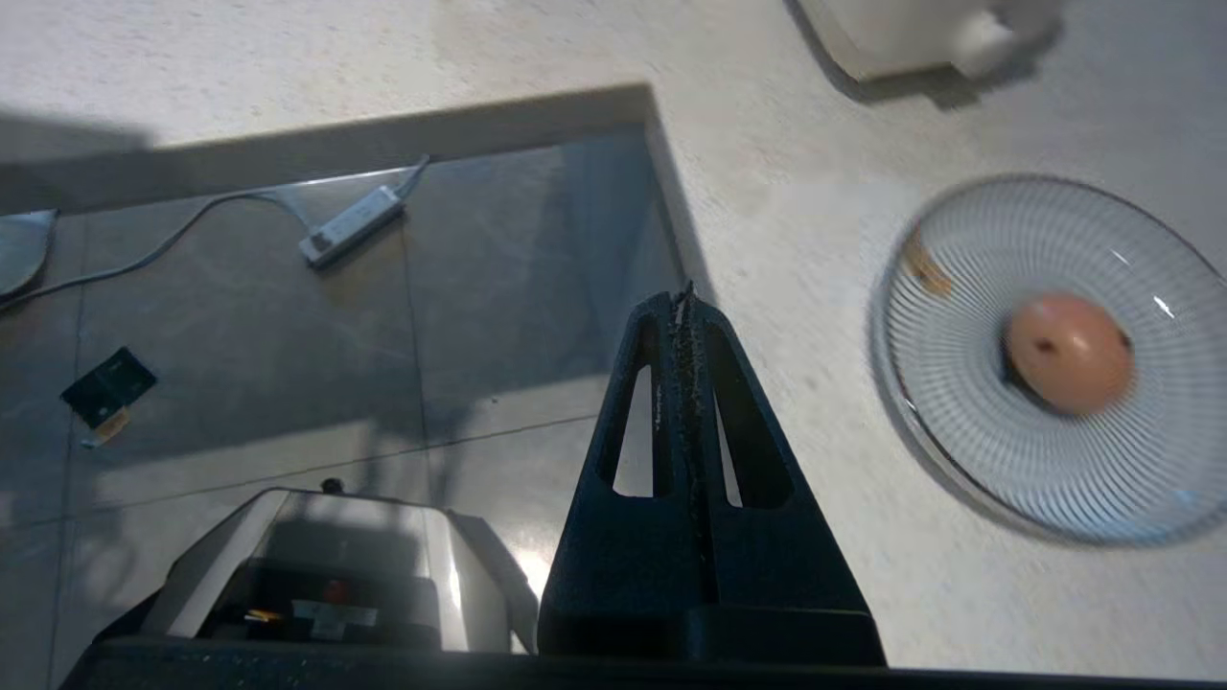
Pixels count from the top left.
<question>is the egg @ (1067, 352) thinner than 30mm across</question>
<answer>No</answer>
